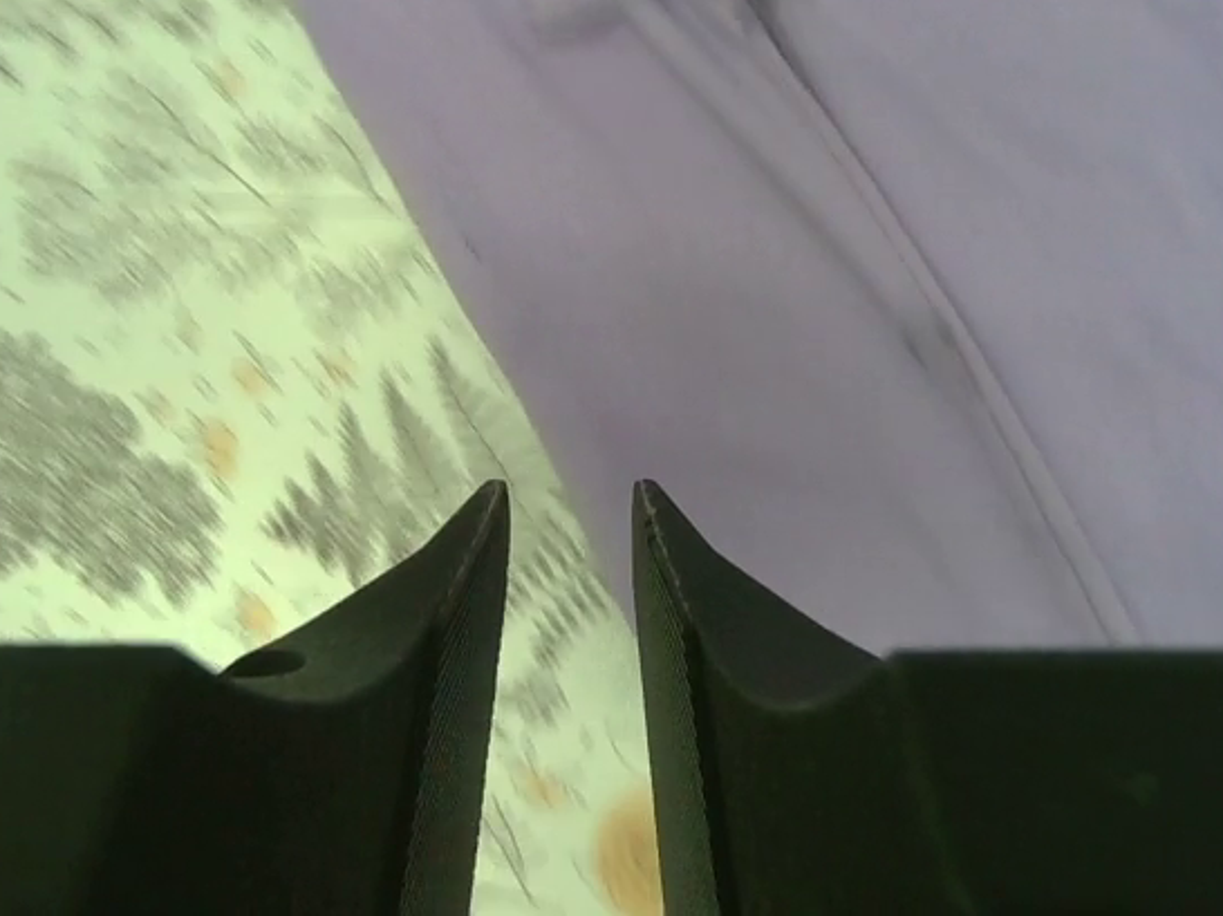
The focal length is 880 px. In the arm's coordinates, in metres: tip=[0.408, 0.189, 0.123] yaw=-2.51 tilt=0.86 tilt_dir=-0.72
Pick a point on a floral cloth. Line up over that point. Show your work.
Floral cloth: pixel (180, 384)
Where the gripper would land: (662, 441)
Error right in the picture ~ -0.160 m
Error up in the picture ~ 0.015 m
Picture right, in the arm's axes = (cos(yaw), sin(yaw)) = (cos(-2.51), sin(-2.51)) = (-0.807, -0.590)
Picture up, in the arm's axes = (-sin(yaw), cos(yaw)) = (0.590, -0.807)
Move = error right * picture right + error up * picture up = -0.160 * (-0.807, -0.590) + 0.015 * (0.590, -0.807) = (0.138, 0.082) m
Goal = tip + move = (0.408, 0.189) + (0.138, 0.082) = (0.546, 0.271) m
Length of the move = sqrt(0.138**2 + 0.082**2) = 0.161 m
Already lined up (within 0.02 m)? 0.161 >= 0.02, so no
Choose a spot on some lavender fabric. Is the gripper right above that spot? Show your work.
Lavender fabric: pixel (841, 175)
Where the gripper would land: (662, 441)
Error right in the picture ~ 0.049 m
Error up in the picture ~ 0.073 m
Picture right, in the arm's axes = (cos(yaw), sin(yaw)) = (cos(-2.51), sin(-2.51)) = (-0.807, -0.590)
Picture up, in the arm's axes = (-sin(yaw), cos(yaw)) = (0.590, -0.807)
Move = error right * picture right + error up * picture up = 0.049 * (-0.807, -0.590) + 0.073 * (0.590, -0.807) = (0.004, -0.088) m
Goal = tip + move = (0.408, 0.189) + (0.004, -0.088) = (0.412, 0.101) m
Length of the move = sqrt(0.004**2 + (-0.088)**2) = 0.088 m
Lined up (within 0.02 m)? 0.088 >= 0.02, so no
